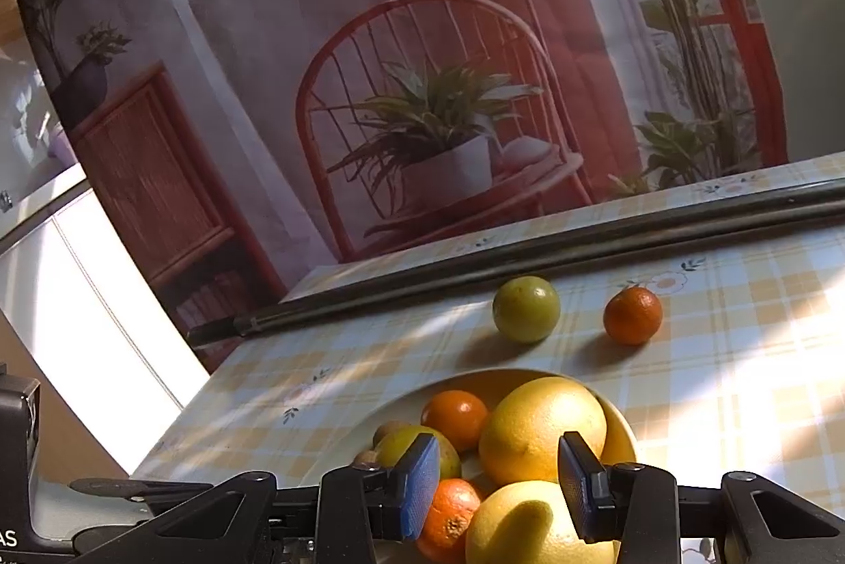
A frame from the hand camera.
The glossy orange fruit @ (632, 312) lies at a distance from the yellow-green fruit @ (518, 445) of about 13.0 cm.
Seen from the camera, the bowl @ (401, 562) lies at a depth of 23.1 cm.
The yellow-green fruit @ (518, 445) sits 20.9 cm from the camera.
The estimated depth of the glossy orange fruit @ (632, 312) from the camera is 30.1 cm.
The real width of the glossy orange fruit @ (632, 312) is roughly 3.8 cm.
